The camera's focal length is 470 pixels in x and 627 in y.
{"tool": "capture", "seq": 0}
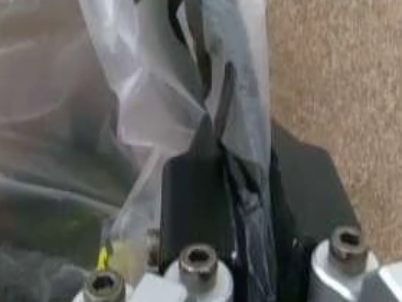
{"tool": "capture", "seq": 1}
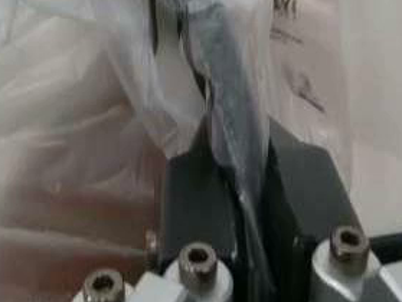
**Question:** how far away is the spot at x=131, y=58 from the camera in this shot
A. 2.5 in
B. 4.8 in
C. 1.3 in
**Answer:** B

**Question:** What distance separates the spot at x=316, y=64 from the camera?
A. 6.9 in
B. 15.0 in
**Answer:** B

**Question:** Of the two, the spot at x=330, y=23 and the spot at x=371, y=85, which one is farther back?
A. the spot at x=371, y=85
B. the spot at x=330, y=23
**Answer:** A

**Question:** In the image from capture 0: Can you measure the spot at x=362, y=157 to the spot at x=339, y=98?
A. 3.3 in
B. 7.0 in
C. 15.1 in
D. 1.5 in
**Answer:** D

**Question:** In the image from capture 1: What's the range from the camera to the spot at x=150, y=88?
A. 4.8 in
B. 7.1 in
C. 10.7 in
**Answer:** A

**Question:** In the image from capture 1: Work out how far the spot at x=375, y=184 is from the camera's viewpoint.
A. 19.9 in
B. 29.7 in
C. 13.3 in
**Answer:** A

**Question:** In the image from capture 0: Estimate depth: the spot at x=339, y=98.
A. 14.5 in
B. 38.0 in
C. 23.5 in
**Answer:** A

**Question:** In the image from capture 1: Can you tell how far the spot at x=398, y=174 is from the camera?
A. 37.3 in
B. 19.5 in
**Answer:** B

